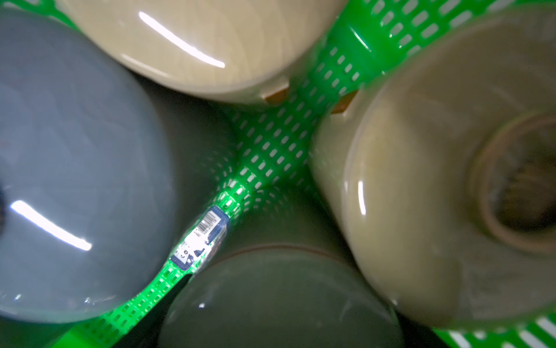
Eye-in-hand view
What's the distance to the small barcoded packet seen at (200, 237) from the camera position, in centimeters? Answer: 14.3 centimeters.
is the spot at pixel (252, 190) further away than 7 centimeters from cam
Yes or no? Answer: Yes.
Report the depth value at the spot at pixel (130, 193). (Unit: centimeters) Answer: 4.5 centimeters.
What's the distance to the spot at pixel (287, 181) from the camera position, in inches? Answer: 5.2 inches.
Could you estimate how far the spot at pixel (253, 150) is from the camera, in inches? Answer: 5.1 inches.
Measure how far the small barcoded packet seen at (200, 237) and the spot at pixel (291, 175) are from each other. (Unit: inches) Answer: 3.1 inches.
